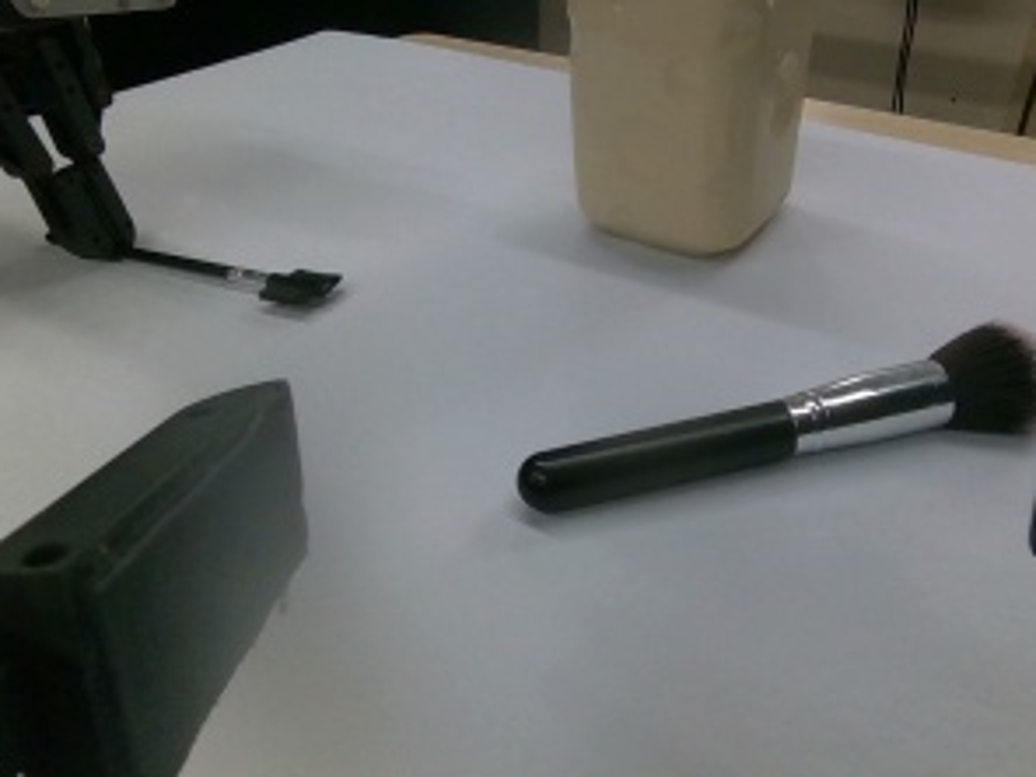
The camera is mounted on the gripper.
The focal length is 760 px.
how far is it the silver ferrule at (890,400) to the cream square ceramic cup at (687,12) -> about 15 centimeters
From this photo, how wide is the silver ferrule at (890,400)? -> about 2 centimeters
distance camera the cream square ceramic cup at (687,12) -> about 26 centimeters
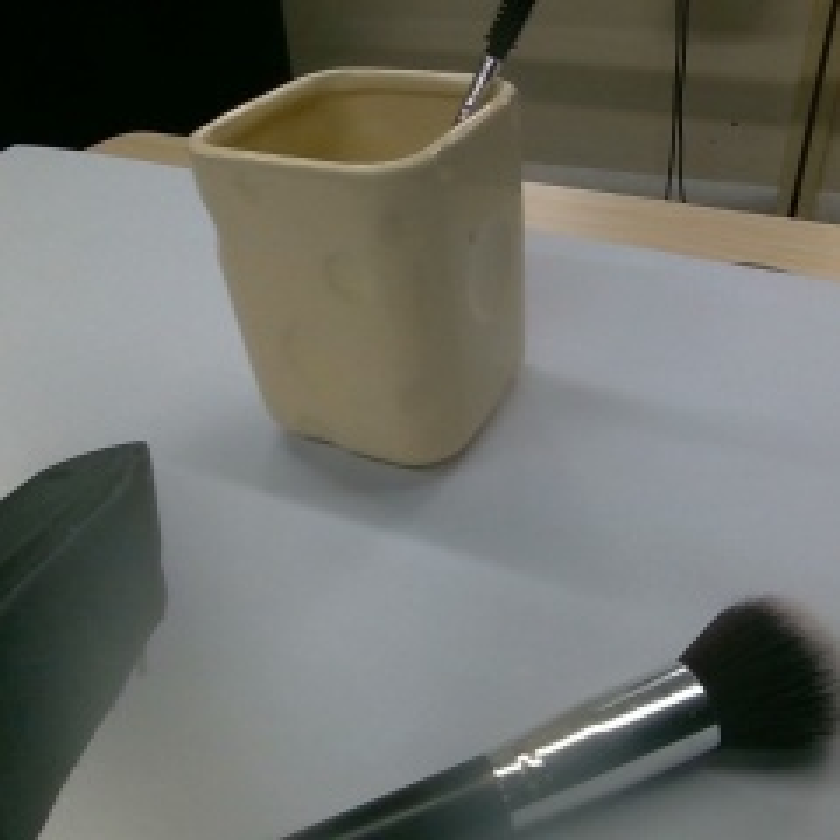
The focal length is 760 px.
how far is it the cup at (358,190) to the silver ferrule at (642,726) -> about 14 centimeters
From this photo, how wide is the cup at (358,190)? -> about 10 centimeters
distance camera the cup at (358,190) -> about 19 centimeters
